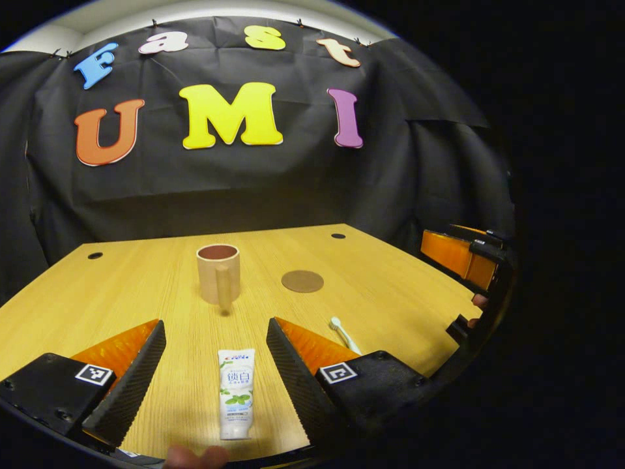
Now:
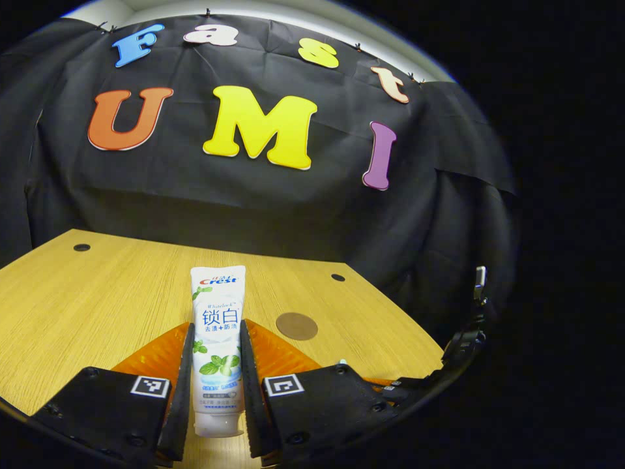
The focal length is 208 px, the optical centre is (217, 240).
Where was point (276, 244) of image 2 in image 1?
[272, 218]
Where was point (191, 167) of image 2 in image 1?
[177, 163]
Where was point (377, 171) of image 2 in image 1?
[347, 131]
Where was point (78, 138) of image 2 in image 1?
[69, 160]
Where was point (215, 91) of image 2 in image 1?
[181, 93]
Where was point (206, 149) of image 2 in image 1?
[186, 145]
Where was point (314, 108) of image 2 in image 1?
[272, 89]
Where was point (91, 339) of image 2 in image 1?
[116, 319]
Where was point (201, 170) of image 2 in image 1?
[186, 164]
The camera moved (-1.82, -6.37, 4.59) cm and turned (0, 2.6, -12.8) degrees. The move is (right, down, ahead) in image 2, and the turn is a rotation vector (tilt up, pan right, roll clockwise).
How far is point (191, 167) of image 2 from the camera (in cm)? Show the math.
In image 1: (177, 163)
Lens distortion: too large to triangulate
Depth ≈ 57.5 cm
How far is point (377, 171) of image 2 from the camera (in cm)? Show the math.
In image 1: (347, 131)
Lens distortion: too large to triangulate
Depth ≈ 53.7 cm
